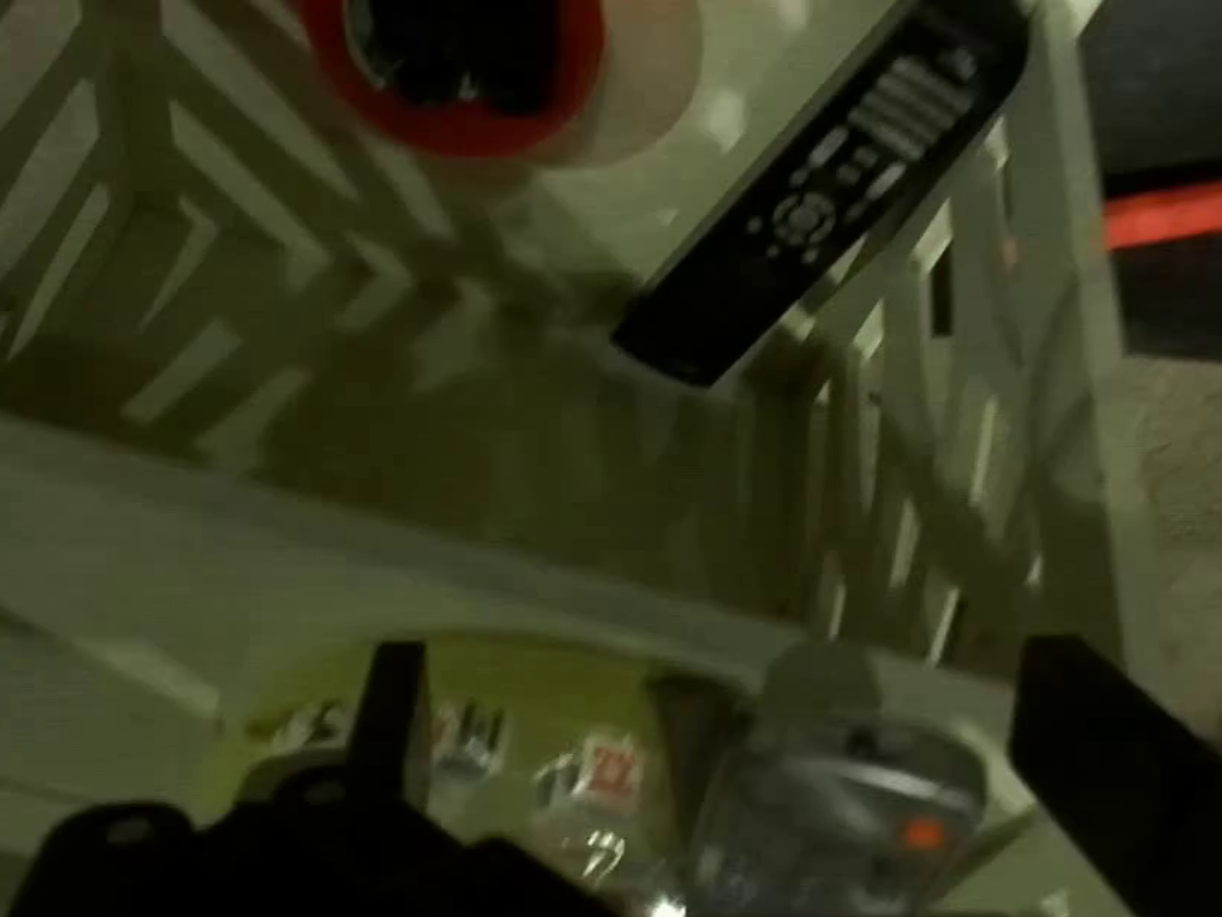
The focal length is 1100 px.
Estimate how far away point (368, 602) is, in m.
0.248
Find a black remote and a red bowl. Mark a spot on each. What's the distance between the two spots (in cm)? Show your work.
Black remote: at (868, 154), depth ≈ 45.1 cm
Red bowl: at (462, 129), depth ≈ 45.4 cm
Offset in the image plane ≈ 16.7 cm
Depth offset = 45.4 − 45.1 = 0.3 cm
Distance = √(offset in the image plane² + depth offset²) = √(16.7² + 0.3²) = 16.7 cm
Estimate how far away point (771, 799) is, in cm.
20.5
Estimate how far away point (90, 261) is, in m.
0.546
